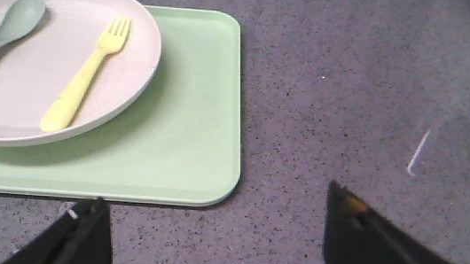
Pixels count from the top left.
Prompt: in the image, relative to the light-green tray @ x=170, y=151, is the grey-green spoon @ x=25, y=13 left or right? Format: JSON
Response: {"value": "left"}

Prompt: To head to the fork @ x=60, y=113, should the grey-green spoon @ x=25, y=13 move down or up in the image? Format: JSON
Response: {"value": "down"}

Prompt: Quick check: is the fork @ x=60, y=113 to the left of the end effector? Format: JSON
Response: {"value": true}

